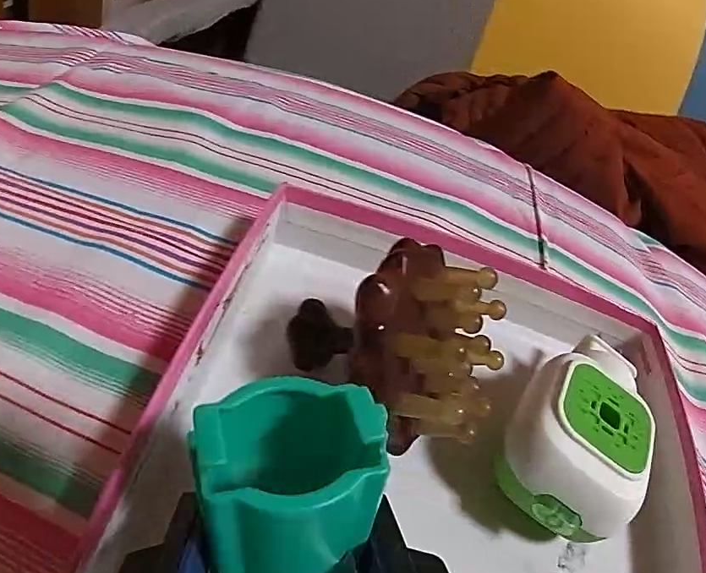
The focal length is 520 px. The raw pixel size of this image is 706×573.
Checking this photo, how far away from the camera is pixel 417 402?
0.138m

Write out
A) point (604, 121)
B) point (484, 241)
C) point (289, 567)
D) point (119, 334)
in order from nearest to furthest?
point (289, 567) → point (119, 334) → point (484, 241) → point (604, 121)

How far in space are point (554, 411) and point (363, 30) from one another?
2.768 ft

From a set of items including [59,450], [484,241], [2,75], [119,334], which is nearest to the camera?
[59,450]

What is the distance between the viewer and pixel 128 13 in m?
0.513

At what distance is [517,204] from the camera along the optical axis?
0.331m

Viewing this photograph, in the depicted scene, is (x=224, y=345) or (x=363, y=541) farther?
(x=224, y=345)

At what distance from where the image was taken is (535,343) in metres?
0.229

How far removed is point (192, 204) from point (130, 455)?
0.490 ft

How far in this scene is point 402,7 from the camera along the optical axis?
80.2 centimetres

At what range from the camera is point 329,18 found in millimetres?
829

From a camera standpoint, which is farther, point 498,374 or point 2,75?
point 2,75

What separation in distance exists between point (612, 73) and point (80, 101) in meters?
0.852

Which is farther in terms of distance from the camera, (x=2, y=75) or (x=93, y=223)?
(x=2, y=75)

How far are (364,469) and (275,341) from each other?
106 millimetres

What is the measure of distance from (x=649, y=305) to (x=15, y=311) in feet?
1.159

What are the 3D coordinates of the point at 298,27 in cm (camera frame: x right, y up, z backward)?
(-8.2, 46.7, -84.4)

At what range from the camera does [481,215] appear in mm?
303

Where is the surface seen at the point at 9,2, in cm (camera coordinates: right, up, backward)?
(-65.0, 61.7, -76.8)

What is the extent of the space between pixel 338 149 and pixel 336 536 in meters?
0.264

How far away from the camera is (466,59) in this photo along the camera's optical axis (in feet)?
2.716

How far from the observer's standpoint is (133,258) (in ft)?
0.667

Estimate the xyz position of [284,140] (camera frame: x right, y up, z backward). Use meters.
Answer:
(-0.039, 0.090, -0.307)
